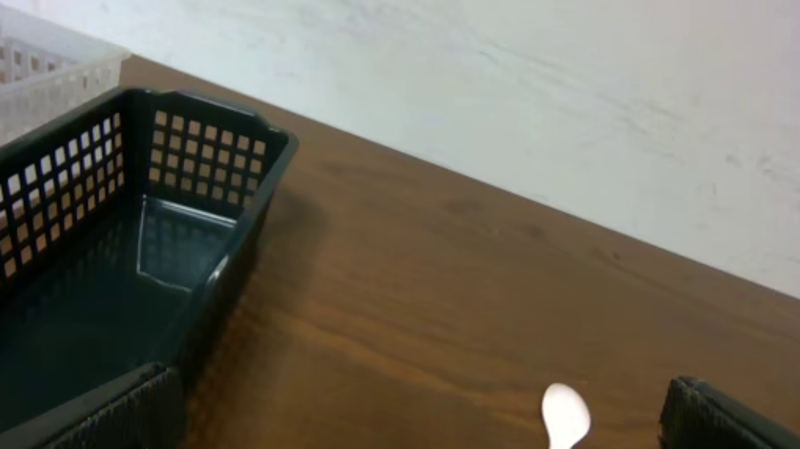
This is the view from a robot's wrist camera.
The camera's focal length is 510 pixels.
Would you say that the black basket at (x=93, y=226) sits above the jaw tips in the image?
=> yes
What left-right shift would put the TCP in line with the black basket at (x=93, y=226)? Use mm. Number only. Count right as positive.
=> -219
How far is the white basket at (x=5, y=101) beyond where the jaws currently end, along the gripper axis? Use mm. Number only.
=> 219
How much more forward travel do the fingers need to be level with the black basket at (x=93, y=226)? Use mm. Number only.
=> 234
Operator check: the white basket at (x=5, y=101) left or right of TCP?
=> left
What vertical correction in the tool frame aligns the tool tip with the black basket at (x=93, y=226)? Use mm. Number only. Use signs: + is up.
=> -71
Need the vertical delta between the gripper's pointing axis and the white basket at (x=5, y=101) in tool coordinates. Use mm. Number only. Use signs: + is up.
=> +15
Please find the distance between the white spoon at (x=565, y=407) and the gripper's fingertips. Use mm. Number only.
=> 286
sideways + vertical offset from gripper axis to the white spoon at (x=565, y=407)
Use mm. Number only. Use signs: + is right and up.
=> +99, -187
